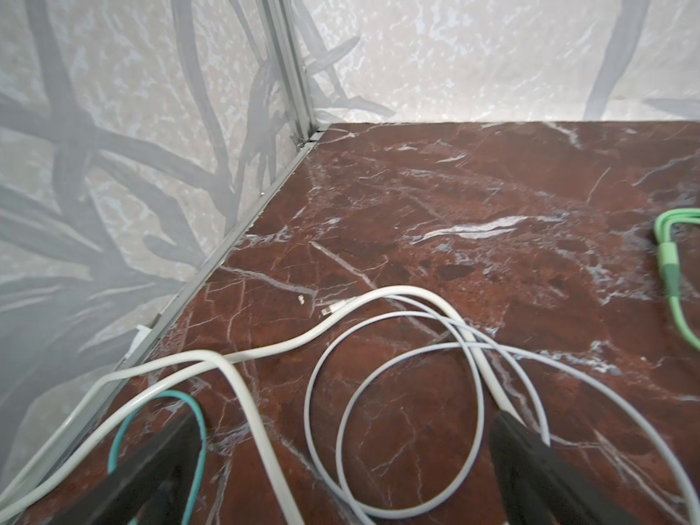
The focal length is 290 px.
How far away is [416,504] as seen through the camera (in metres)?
0.14

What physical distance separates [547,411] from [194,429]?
172 millimetres

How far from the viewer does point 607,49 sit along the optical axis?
31.8 cm

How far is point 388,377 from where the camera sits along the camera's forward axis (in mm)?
186

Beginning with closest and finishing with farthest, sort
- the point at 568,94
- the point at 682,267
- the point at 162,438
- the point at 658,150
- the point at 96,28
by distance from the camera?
the point at 162,438 < the point at 682,267 < the point at 96,28 < the point at 658,150 < the point at 568,94

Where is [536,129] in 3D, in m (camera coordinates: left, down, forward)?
(-0.214, -0.143, 0.340)

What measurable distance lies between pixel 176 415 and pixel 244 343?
0.06m

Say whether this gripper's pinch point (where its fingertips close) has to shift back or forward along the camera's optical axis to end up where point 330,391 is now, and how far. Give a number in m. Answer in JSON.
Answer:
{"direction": "forward", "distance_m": 0.092}

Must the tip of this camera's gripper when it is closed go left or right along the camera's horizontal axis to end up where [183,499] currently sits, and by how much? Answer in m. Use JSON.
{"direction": "left", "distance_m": 0.046}

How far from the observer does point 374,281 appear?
0.777ft

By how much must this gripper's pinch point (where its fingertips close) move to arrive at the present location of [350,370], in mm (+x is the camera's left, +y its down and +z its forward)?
(-3, 16, 99)

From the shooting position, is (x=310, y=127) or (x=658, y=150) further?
(x=310, y=127)

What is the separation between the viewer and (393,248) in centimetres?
25.7

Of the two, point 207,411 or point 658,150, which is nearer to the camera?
point 207,411

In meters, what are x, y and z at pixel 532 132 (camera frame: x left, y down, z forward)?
(-0.207, -0.138, 0.336)

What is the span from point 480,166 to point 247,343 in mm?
278

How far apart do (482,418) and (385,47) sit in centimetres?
41.3

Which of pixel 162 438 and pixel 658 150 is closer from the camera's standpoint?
pixel 162 438

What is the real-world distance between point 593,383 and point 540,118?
1.157 ft

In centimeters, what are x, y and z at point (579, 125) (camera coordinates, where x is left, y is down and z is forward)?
(-25.3, -14.2, 32.9)

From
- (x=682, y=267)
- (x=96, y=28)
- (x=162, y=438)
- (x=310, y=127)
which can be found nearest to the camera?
(x=162, y=438)

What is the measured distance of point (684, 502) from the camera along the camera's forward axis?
130 millimetres

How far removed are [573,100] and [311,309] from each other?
15.35 inches

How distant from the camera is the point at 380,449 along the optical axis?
0.16 meters

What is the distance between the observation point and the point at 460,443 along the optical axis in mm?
157

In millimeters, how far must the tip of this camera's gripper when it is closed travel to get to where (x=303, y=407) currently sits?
99

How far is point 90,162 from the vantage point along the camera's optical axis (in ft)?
0.80
